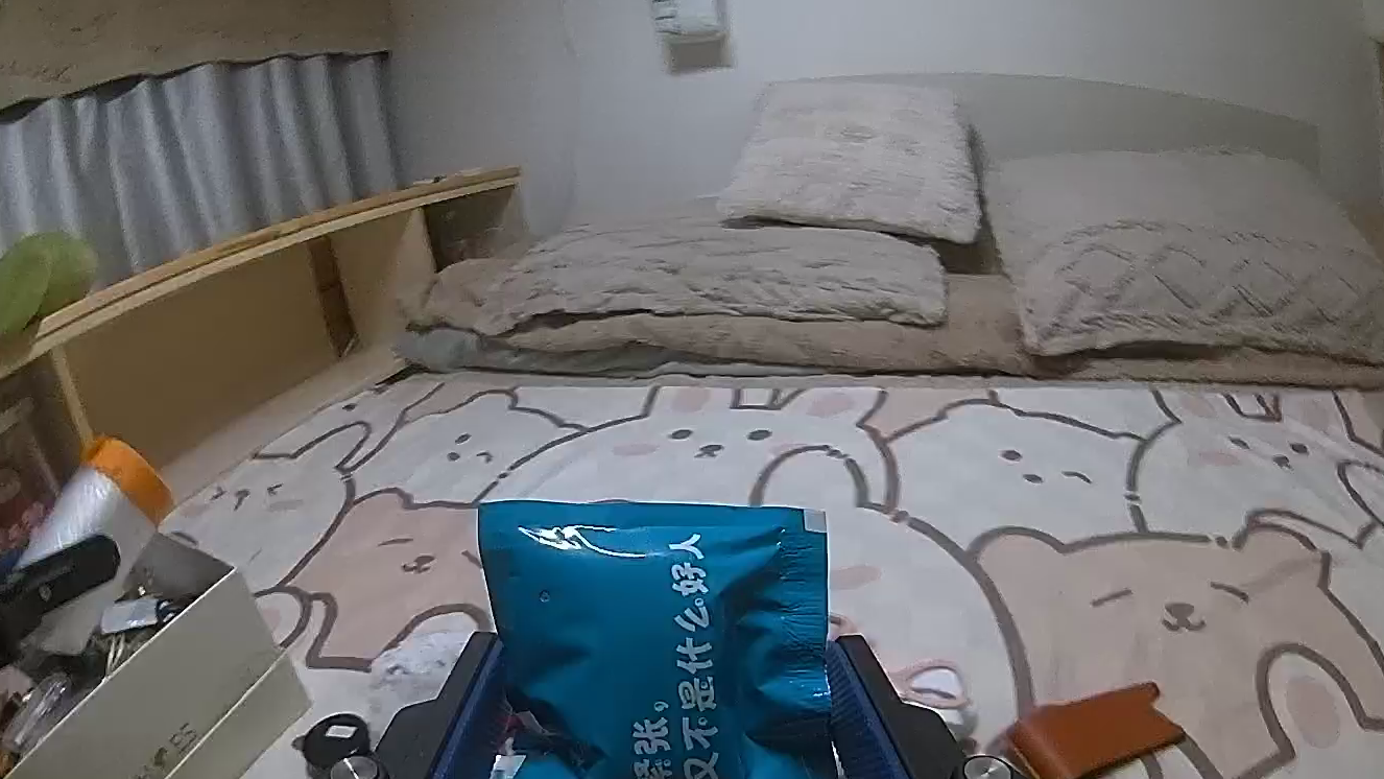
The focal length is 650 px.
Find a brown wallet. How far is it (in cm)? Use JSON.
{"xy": [1067, 741], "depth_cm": 26.1}
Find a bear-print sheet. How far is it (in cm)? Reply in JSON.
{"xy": [1026, 544], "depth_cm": 42.8}
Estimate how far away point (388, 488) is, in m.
0.672
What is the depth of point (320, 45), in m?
1.002
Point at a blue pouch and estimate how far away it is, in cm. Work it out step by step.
Pixel: (661, 633)
Opposite edges: (505, 676), (823, 660)
Size in the image = sqrt((823 - 505)^2 + (676 - 660)^2) = 318 px
Actual size: about 5.6 cm
Depth = focal length * actual size / size in the image = 650 * 5.6 / 318 = 11.4 cm
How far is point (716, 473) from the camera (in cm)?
60.8
